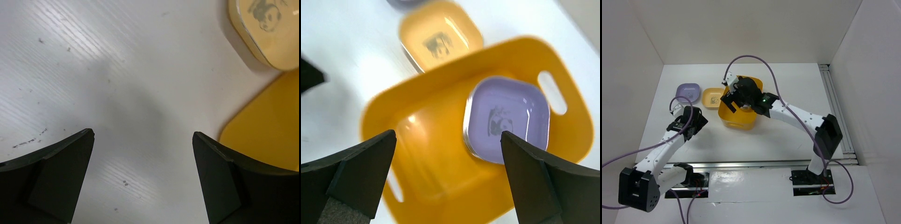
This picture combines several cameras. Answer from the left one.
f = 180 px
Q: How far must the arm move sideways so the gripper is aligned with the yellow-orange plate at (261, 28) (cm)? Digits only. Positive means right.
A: +15.2
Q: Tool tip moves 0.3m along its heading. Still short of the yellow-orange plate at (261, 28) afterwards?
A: No.
